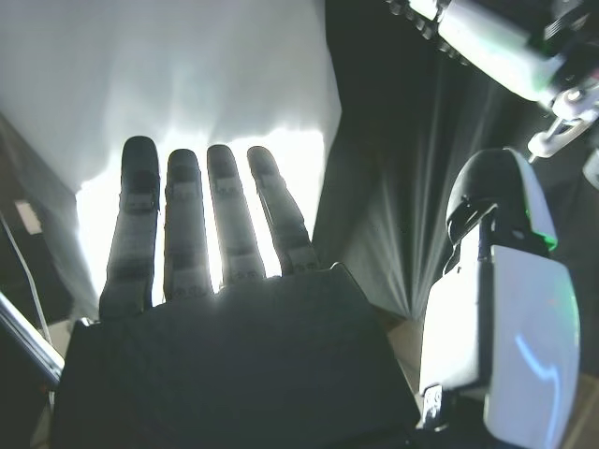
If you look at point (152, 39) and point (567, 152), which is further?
point (567, 152)

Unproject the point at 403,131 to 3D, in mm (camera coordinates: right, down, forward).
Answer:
(422, -424, 1226)

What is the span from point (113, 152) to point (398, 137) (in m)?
1.052

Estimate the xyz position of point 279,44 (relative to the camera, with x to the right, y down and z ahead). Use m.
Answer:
(-0.056, -0.459, 0.708)

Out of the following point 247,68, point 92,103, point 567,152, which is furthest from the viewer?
point 567,152

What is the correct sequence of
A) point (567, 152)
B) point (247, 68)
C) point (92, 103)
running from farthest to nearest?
point (567, 152)
point (247, 68)
point (92, 103)

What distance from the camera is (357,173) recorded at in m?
1.282

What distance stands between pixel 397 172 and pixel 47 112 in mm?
1129

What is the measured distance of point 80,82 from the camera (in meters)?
0.461

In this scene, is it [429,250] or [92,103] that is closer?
[92,103]

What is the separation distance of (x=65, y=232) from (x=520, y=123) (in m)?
1.490

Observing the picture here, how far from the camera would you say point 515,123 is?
1.126 meters

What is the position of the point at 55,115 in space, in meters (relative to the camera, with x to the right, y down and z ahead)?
(-0.396, -0.189, 0.457)

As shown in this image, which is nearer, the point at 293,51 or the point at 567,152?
the point at 293,51

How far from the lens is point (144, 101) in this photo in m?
0.540

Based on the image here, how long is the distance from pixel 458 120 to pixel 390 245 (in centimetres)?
58.2

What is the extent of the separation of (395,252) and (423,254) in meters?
0.113

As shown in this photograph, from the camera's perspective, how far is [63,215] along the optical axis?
1.794ft

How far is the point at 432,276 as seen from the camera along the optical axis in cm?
119.9

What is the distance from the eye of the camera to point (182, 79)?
1.881ft

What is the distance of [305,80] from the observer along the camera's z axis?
0.823m

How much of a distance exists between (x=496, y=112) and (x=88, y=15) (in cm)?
131.7

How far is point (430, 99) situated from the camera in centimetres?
119.7
